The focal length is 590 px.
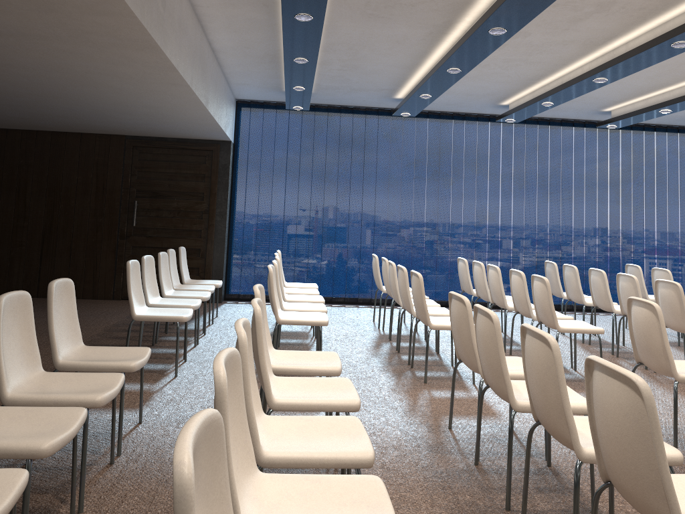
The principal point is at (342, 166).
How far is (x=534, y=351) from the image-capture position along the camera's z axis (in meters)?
2.44

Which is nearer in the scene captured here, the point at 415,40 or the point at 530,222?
the point at 415,40

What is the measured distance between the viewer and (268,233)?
920 cm

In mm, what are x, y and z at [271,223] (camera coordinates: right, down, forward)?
(-1114, 888, 9171)

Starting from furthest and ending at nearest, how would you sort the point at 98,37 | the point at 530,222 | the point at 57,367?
1. the point at 530,222
2. the point at 98,37
3. the point at 57,367

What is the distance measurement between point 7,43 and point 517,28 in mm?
3855

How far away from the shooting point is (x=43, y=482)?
2.81 metres

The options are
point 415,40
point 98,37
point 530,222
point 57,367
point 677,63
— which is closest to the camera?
point 57,367

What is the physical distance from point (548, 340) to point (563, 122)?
8059 millimetres

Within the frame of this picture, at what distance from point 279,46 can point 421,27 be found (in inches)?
64.6

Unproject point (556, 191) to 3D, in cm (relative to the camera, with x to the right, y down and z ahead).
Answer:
(353, 41, 964)

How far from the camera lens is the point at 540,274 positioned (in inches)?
373

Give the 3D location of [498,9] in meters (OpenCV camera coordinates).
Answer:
(1.16, -1.17, 4.36)

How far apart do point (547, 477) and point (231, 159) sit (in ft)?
22.4

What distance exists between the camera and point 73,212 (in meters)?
8.71

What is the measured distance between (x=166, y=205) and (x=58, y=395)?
6393 mm

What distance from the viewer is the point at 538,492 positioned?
294cm

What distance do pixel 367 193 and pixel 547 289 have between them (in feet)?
14.7

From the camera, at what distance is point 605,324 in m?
8.33

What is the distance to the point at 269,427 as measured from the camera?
7.81ft

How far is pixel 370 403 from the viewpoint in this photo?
4.26 meters

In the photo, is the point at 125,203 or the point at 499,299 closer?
the point at 499,299

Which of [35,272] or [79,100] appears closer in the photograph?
[79,100]
